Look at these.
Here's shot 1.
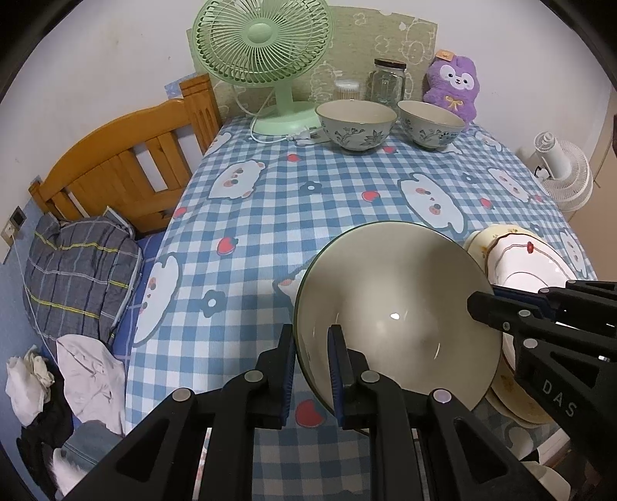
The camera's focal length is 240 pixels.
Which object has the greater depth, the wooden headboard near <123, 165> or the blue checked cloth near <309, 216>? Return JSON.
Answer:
{"result": "wooden headboard"}
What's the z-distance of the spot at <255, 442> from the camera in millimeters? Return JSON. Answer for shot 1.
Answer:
{"result_mm": 142}
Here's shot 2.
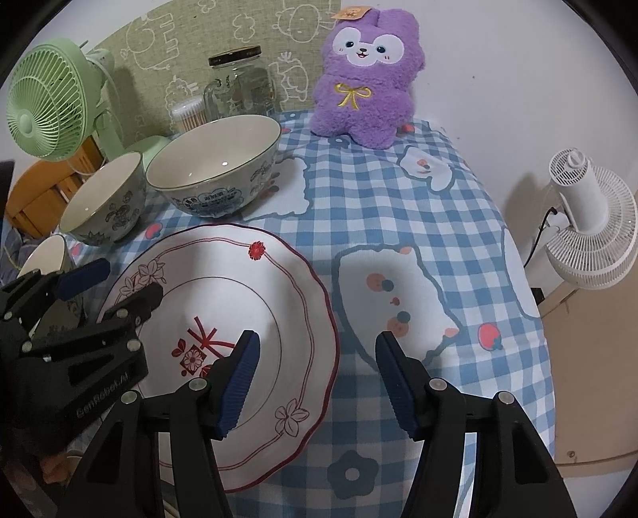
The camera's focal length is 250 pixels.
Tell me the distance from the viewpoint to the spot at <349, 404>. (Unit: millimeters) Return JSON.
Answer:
{"result_mm": 132}
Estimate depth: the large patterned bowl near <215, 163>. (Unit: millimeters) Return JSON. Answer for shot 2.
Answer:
{"result_mm": 221}
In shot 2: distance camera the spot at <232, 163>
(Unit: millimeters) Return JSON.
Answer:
{"result_mm": 222}
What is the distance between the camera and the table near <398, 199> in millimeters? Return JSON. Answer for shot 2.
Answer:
{"result_mm": 224}
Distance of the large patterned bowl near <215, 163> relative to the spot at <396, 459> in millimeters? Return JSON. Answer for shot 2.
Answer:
{"result_mm": 292}
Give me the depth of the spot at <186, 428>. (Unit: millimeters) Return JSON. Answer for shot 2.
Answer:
{"result_mm": 52}
